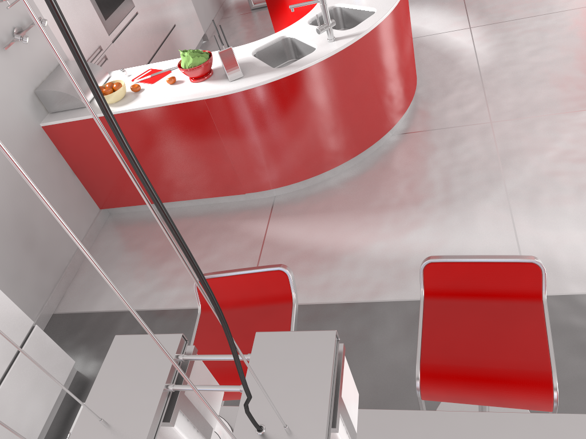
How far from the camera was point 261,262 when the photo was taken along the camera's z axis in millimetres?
3161

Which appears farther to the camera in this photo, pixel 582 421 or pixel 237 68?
pixel 237 68

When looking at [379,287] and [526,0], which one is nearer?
[379,287]

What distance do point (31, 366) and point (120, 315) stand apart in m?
0.67

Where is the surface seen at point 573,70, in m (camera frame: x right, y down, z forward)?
(2.07, -1.10, 3.74)

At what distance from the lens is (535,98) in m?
3.62

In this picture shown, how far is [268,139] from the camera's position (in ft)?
10.6

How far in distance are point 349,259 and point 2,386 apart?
1883mm

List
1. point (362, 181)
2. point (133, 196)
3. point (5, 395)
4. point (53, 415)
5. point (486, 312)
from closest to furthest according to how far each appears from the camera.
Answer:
point (486, 312), point (5, 395), point (53, 415), point (362, 181), point (133, 196)

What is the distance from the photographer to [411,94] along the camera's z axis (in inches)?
149

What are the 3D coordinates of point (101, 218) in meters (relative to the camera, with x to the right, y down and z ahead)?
(-1.46, -0.01, 3.87)

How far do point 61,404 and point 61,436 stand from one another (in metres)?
0.20

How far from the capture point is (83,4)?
3.91 meters

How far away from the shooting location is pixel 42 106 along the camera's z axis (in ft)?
11.2

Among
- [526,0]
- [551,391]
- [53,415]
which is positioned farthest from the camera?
[526,0]

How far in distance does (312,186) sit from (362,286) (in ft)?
3.25

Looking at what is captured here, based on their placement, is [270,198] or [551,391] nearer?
[551,391]

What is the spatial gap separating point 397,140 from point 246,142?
115 cm

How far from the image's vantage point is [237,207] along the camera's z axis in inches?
142

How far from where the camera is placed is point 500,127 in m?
3.49

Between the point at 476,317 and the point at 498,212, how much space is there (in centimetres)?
145

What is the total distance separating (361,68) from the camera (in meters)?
3.19

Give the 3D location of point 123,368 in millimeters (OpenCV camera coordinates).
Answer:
(-211, 186, 630)
